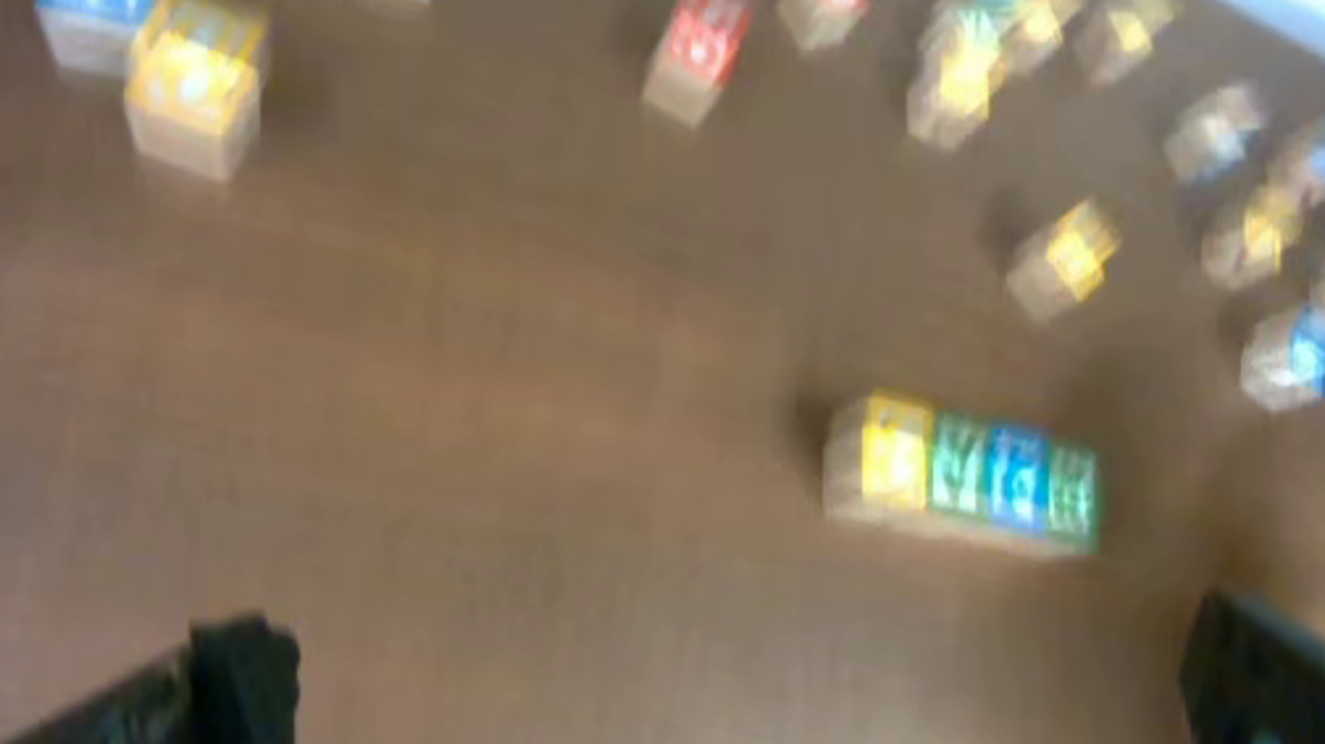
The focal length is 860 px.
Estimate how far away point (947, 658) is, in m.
0.344
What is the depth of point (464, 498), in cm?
29.1
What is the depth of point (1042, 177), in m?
0.496
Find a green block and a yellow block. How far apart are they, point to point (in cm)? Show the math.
Green block: pixel (960, 435), depth: about 34.6 cm
Yellow block: pixel (897, 432), depth: about 33.5 cm
Gap in the image plane: about 2.8 cm
Depth gap = 34.6 - 33.5 = 1.1 cm
Total distance = sqrt(gap in the image plane^2 + depth gap^2) = sqrt(2.8^2 + 1.1^2) = 3.0 cm
